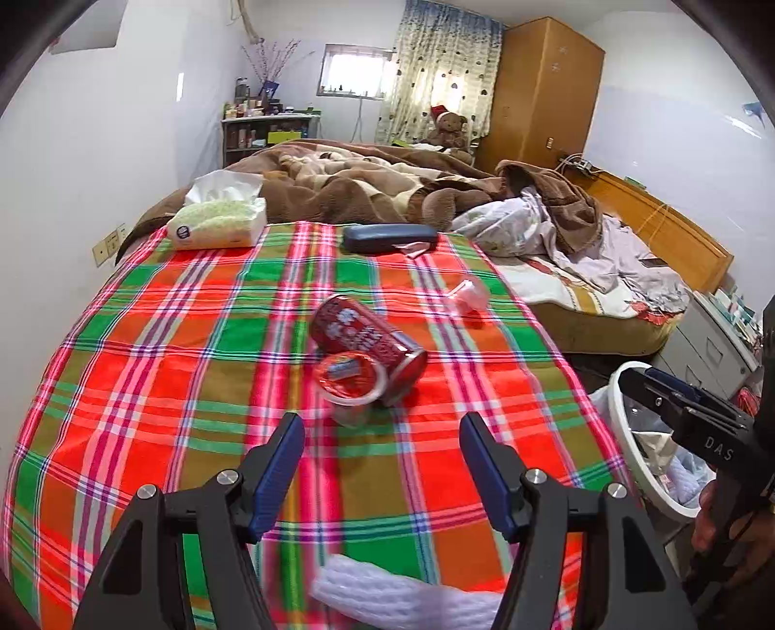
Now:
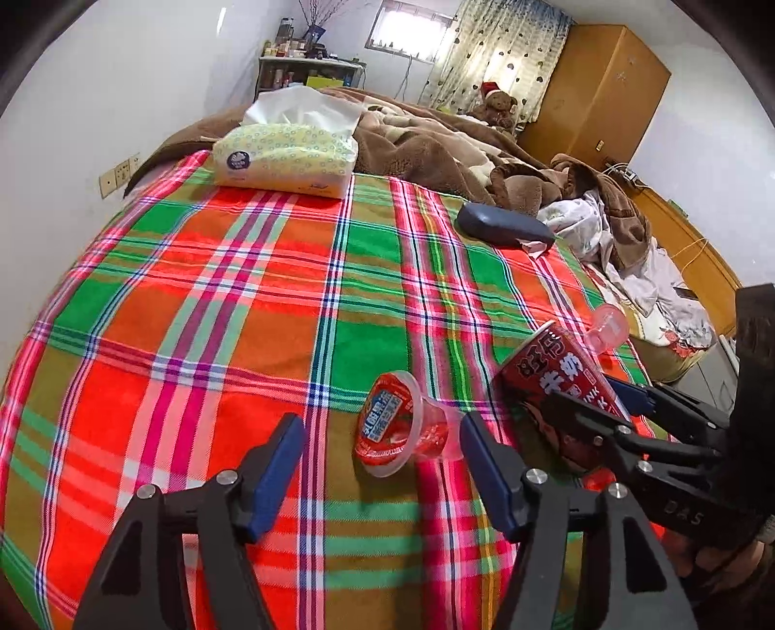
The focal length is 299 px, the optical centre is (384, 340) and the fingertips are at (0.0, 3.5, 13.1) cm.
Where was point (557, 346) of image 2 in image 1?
[335, 306]
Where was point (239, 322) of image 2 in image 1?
[176, 325]
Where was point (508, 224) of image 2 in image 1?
[387, 235]
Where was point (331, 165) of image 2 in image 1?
[239, 224]
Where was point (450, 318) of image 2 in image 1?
[303, 308]
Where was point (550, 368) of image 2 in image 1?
[331, 320]
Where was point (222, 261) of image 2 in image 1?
[172, 296]
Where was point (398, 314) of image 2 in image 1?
[266, 311]
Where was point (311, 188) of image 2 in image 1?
[231, 243]
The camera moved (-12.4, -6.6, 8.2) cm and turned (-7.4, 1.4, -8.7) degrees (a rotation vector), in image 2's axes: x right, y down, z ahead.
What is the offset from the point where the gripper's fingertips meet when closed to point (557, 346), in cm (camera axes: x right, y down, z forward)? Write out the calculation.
In image 1: (335, 306)
Lens distortion: too large to triangulate
Depth ~ 14.2 cm
Right of the camera ~ 9.4 cm
Down from the camera ~ 0.3 cm
From the fingertips = (right, down, depth) - fingertips = (9.4, 0.3, 14.2) - (0.0, 3.5, 13.1) = (9.4, -3.2, 1.1) cm
Would closing now pinch that exact spot? no
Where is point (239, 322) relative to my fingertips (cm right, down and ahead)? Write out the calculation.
In image 1: (176, 325)
Lens distortion: too large to triangulate
Depth ~ 14.9 cm
Right of the camera ~ -7.9 cm
Down from the camera ~ -1.0 cm
From the fingertips = (right, down, depth) - fingertips = (-7.9, -1.0, 14.9) - (0.0, 3.5, 13.1) = (-7.9, -4.5, 1.8) cm
Would closing now pinch that exact spot? no
